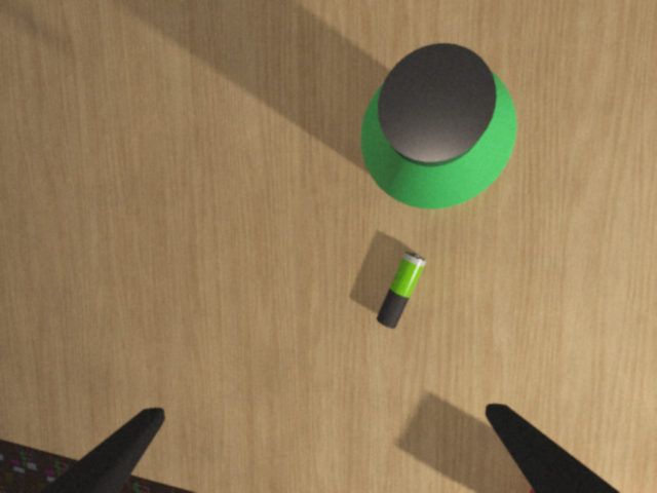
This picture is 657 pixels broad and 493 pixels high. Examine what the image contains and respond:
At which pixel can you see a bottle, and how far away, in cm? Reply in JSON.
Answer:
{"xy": [438, 127], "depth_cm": 9.2}

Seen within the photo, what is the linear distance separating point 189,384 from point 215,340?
1.99 inches

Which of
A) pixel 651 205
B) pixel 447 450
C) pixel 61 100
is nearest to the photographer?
pixel 651 205

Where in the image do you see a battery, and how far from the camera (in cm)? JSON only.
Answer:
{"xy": [400, 290], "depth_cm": 22.2}

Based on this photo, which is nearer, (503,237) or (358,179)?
(503,237)

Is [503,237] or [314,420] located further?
[314,420]

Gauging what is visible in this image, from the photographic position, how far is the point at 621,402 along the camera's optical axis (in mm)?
207

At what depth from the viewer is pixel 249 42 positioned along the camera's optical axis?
0.811 feet

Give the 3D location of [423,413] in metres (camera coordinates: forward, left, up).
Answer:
(0.242, -0.066, -0.116)

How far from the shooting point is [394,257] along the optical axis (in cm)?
23.5

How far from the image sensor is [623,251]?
198 mm

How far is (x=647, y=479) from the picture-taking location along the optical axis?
0.21 meters

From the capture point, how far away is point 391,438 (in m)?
0.25

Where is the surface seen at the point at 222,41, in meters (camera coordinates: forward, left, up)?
(0.253, 0.077, 0.149)

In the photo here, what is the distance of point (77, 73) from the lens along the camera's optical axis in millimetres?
294

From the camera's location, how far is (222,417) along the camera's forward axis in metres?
0.29

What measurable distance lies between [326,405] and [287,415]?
3.5 centimetres

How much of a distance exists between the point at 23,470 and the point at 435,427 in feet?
8.39

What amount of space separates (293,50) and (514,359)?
0.825 ft
